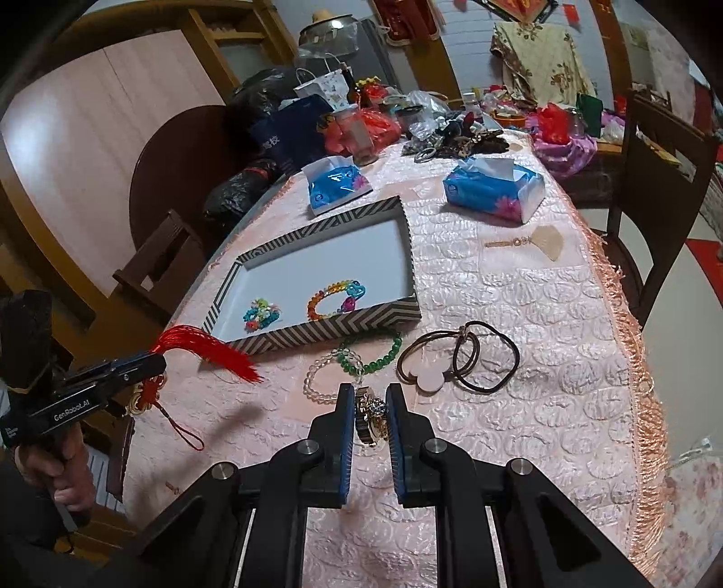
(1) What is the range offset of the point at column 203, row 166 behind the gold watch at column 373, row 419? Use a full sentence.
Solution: Measured from the camera, the point at column 203, row 166 sits behind the gold watch at column 373, row 419 by 36.5 inches.
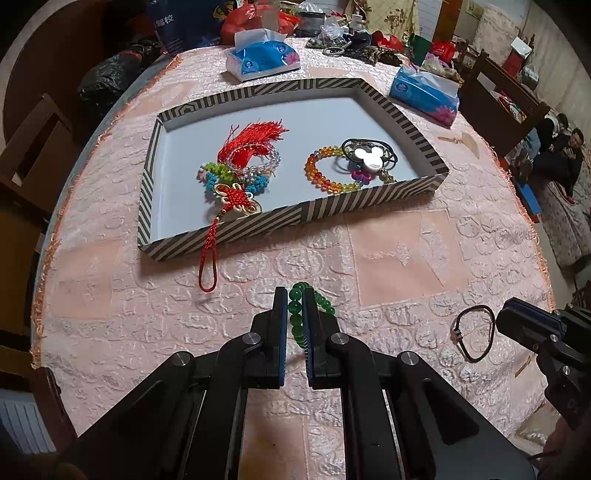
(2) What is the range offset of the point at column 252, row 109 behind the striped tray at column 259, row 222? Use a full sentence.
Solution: Measured from the camera, the point at column 252, row 109 sits behind the striped tray at column 259, row 222 by 4.3 inches.
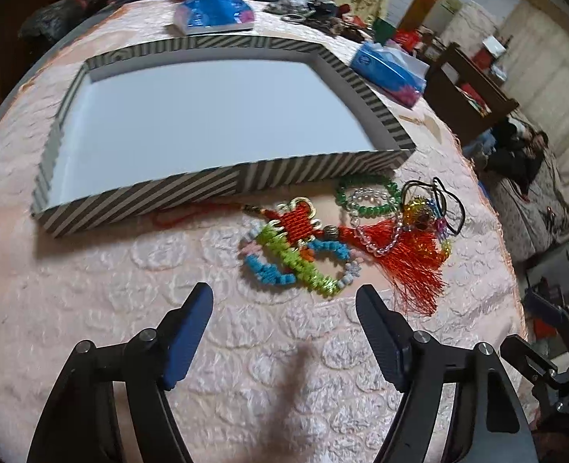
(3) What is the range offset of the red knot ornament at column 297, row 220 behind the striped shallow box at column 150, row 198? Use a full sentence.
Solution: Measured from the camera, the red knot ornament at column 297, row 220 sits behind the striped shallow box at column 150, row 198 by 1.6 inches.
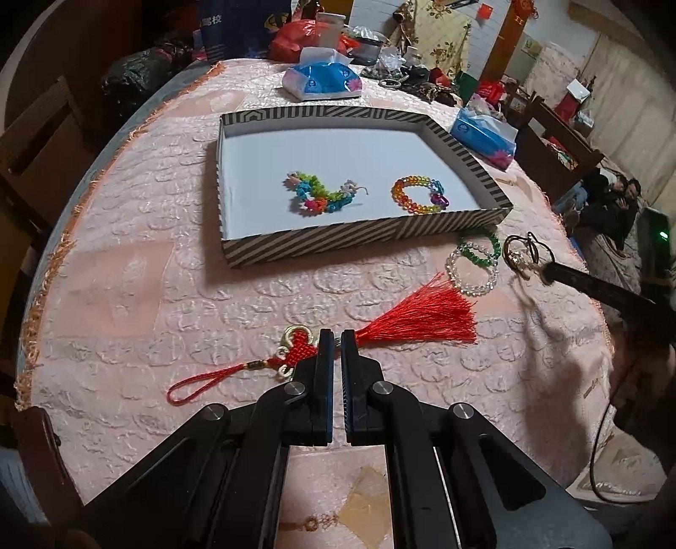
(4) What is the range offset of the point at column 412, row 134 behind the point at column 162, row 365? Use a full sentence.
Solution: Measured from the camera, the point at column 412, row 134 sits behind the point at column 162, row 365 by 8.7 inches.
